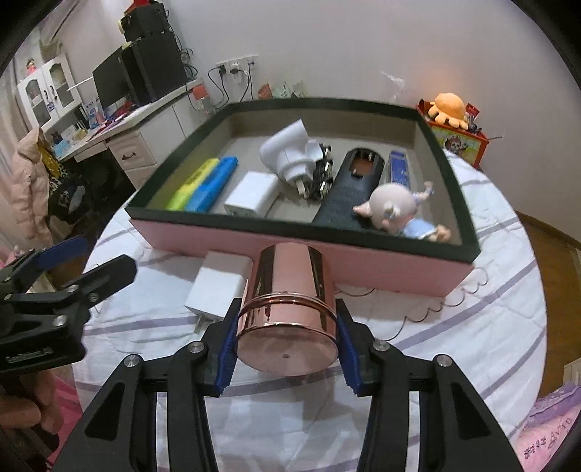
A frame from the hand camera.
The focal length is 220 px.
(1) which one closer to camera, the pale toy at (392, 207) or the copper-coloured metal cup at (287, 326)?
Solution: copper-coloured metal cup
